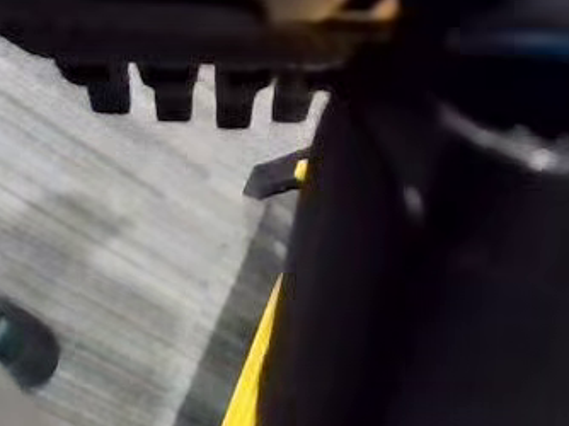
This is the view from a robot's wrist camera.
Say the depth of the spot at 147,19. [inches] Roughly 2.2 inches
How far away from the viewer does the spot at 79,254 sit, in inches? Roughly 22.9 inches
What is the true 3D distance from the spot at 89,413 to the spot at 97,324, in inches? Roughly 3.8 inches
